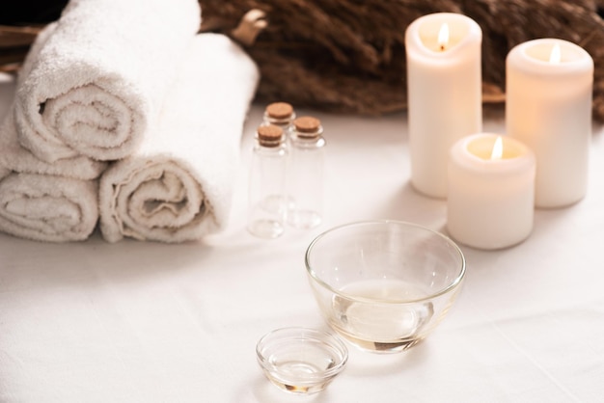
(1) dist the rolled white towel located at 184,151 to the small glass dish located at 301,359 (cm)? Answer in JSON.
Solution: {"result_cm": 20.3}
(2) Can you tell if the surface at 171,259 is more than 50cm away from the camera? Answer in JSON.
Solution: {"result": true}
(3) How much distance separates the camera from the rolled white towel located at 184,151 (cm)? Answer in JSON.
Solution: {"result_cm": 108.5}
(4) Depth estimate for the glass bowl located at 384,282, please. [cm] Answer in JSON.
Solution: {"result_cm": 103.5}
